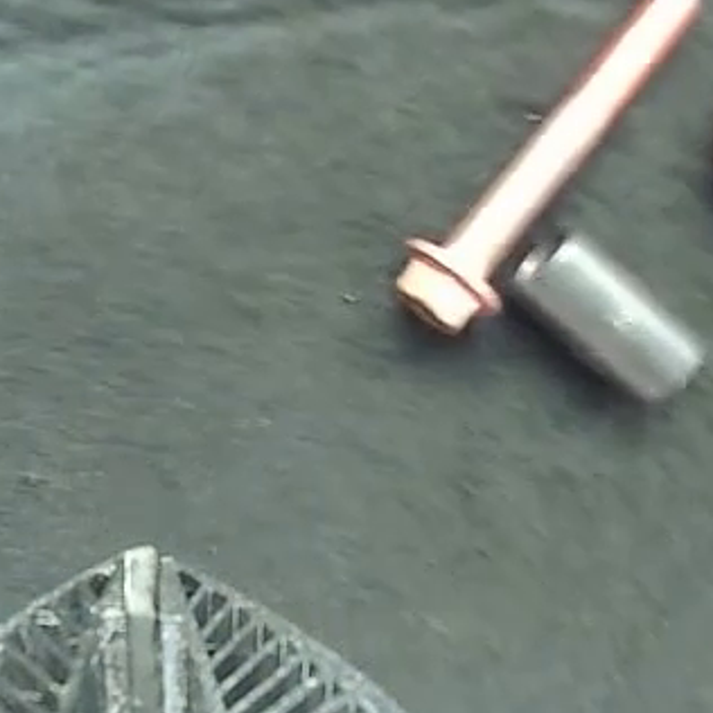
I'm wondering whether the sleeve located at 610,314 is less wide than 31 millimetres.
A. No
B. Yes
B
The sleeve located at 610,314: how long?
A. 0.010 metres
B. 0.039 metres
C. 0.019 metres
B
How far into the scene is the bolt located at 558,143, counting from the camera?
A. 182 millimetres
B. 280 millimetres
A
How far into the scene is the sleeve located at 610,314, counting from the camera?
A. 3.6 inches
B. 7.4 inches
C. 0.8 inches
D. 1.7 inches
B
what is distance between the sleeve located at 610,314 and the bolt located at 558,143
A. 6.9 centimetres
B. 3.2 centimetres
B
